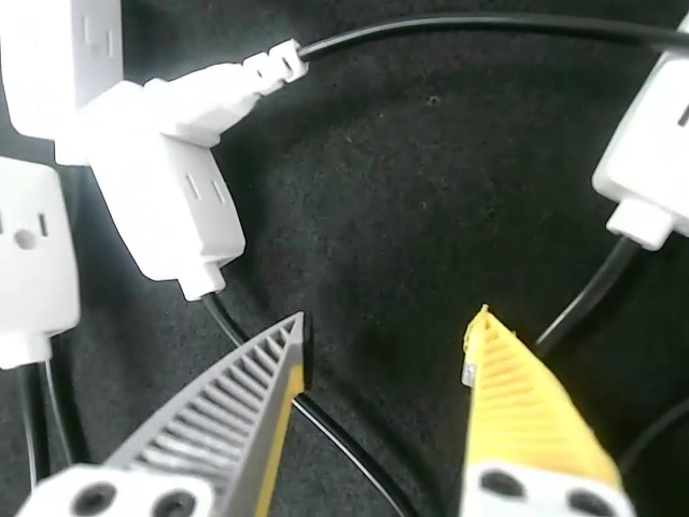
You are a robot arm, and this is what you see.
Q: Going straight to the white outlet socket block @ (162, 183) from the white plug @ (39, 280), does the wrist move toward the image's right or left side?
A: right
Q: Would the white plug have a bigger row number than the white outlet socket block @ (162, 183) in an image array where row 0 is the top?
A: yes
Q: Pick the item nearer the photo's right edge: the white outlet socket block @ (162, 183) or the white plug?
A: the white outlet socket block
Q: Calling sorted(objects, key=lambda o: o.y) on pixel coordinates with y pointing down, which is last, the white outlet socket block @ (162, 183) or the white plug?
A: the white plug
